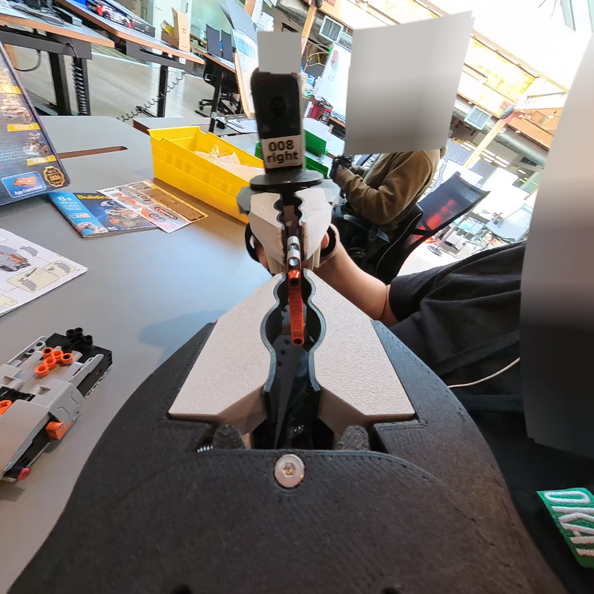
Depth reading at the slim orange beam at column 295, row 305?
13.8 cm
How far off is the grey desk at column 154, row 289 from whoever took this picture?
38.2 cm
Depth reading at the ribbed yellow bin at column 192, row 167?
57.3 cm
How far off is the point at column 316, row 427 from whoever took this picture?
28.8 cm
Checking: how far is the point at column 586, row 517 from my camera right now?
13.5 cm
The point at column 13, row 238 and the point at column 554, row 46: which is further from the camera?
The point at column 554, row 46
